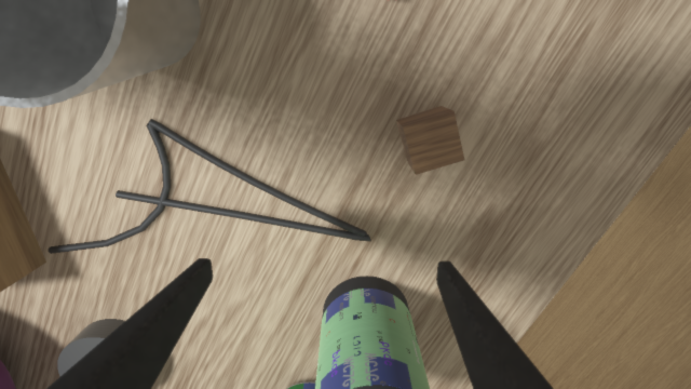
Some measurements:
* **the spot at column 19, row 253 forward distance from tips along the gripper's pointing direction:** 3 inches
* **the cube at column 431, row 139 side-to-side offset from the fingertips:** 2 inches right
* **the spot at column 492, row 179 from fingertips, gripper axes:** 4 inches right, then 0 inches up, then 4 inches forward
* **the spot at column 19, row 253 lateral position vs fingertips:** 8 inches left
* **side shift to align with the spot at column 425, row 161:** 2 inches right
